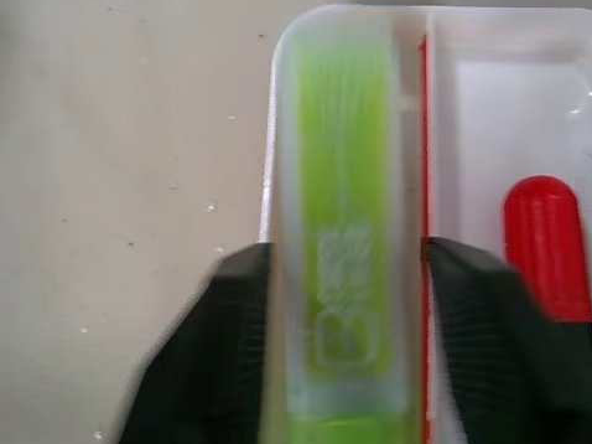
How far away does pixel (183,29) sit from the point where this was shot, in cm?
15 cm.
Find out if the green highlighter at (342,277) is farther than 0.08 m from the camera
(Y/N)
Y.
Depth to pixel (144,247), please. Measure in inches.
6 in.
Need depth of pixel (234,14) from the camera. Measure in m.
0.15 m.
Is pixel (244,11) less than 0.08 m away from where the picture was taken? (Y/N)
N.
